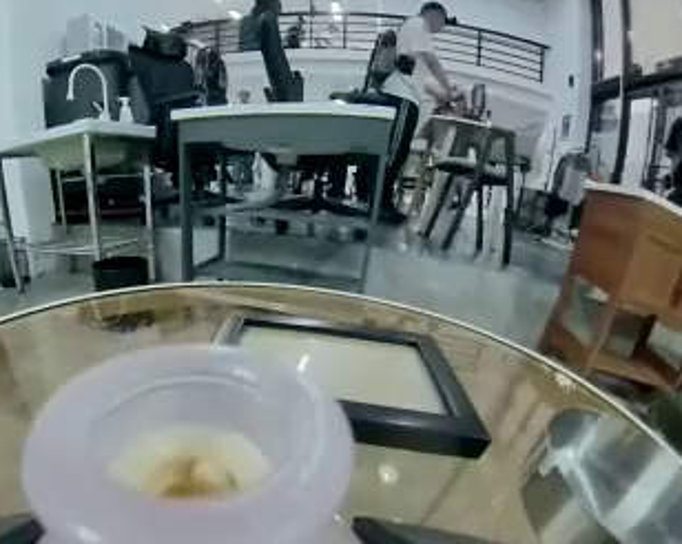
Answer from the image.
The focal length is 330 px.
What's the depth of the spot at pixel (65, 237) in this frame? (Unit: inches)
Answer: 60.8
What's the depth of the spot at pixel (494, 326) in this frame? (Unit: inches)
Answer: 62.4
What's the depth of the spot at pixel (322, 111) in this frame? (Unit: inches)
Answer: 39.3
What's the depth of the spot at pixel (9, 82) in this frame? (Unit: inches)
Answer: 48.5
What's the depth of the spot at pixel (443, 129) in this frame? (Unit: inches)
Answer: 85.6
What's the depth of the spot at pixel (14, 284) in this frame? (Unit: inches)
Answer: 51.1
